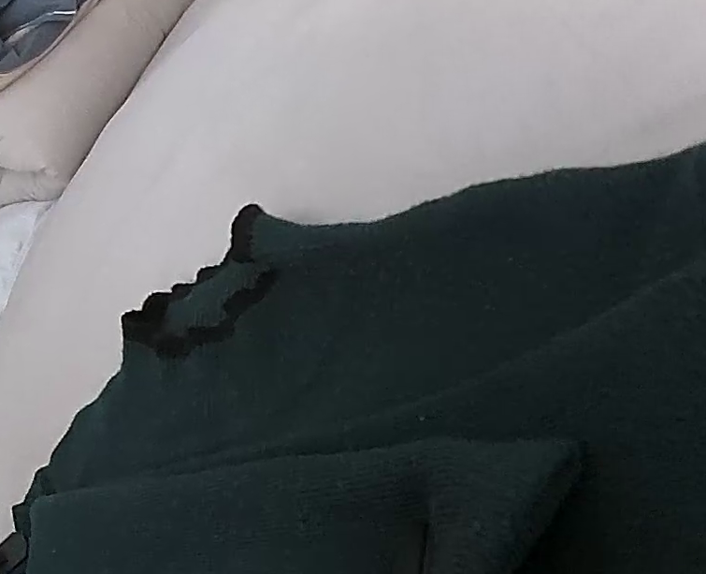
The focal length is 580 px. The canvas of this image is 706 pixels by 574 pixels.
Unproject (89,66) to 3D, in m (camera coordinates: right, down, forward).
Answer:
(-0.527, -0.443, 0.986)

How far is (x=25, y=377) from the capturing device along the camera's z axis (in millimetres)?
592

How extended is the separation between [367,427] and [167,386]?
0.412 feet

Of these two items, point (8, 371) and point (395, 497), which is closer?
point (395, 497)

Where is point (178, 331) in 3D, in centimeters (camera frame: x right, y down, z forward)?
(-7.7, 1.7, 24.4)

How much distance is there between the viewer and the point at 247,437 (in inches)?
7.25

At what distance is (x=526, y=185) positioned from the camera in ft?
0.47

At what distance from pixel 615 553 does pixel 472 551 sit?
1.02 inches

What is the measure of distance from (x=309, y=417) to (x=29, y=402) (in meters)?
0.51

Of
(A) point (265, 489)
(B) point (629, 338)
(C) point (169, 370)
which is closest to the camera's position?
(B) point (629, 338)

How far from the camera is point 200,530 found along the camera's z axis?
165 millimetres

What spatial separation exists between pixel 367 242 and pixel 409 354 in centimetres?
4.4

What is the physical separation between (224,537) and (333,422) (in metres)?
0.05

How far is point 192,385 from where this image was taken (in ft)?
0.73

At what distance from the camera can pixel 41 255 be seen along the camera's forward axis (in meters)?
0.84

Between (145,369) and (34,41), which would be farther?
(34,41)

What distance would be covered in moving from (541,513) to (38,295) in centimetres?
78.4

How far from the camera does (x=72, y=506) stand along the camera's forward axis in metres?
0.23

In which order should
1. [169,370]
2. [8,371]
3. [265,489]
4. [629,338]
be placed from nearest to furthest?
[629,338] → [265,489] → [169,370] → [8,371]

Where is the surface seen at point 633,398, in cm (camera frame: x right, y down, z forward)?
(5.0, 1.9, 9.3)

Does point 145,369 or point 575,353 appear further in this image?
point 145,369

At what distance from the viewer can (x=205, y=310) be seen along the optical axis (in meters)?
0.23

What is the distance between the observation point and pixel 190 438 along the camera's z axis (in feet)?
0.69
